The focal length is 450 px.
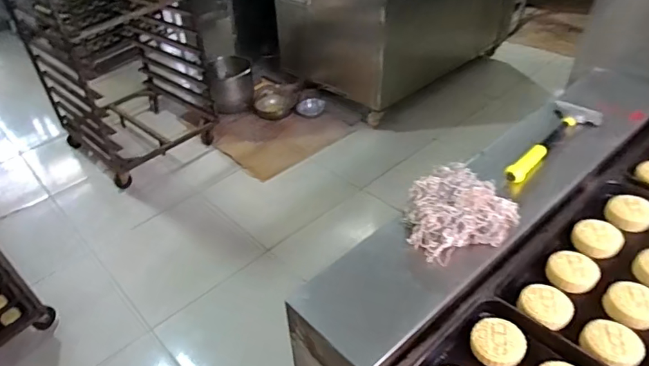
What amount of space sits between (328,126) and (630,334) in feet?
7.10

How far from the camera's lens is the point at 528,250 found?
797 millimetres

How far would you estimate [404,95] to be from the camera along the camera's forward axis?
275.5 centimetres

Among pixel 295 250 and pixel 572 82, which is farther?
pixel 295 250

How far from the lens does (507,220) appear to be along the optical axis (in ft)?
2.64

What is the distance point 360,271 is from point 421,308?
118 mm

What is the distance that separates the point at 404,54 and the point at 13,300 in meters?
2.17

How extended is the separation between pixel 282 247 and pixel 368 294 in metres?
1.38

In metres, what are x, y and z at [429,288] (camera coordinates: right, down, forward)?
(0.160, 0.168, 0.720)

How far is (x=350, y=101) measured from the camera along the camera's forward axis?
9.152ft

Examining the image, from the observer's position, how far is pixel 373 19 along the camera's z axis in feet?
8.02

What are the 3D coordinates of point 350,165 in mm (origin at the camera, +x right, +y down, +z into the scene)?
(123, -85, 2433)

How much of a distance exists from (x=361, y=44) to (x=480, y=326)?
2.19 metres

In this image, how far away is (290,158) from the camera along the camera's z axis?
2655 millimetres

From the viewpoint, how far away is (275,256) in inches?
79.78

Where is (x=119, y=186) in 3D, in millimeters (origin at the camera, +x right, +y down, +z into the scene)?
(-1129, 21, 2388)

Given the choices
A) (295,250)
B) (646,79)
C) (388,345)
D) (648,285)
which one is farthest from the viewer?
(295,250)

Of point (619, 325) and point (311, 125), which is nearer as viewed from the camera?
point (619, 325)

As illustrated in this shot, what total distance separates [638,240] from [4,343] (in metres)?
1.88

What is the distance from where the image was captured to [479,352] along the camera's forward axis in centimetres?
64.2

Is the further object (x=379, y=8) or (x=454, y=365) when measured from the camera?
(x=379, y=8)

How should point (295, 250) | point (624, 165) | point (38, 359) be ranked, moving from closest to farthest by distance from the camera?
point (624, 165) → point (38, 359) → point (295, 250)

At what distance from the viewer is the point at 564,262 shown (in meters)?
0.76
